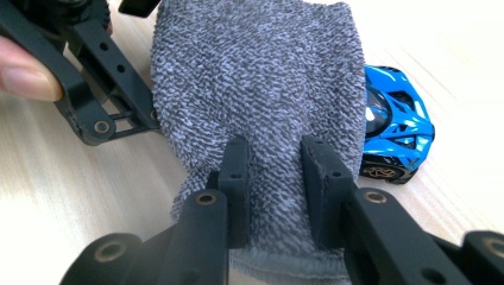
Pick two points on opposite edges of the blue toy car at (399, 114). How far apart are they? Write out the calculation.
True span: about 6.8 cm
Endpoints: (396, 183), (401, 72)
Span in the image = sqrt((401 - 396)^2 + (183 - 72)^2) = 111 px
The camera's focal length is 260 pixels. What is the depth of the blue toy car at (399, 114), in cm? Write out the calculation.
Depth = focal length * true span / span in the image = 260 * 6.8 / 111 = 15.9 cm
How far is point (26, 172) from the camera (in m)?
0.149
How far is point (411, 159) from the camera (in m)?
0.142
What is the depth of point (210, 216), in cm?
6.1
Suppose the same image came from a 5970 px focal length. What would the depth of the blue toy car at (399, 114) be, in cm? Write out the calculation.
Depth = focal length * true span / span in the image = 5970 * 6.8 / 111 = 365.7 cm
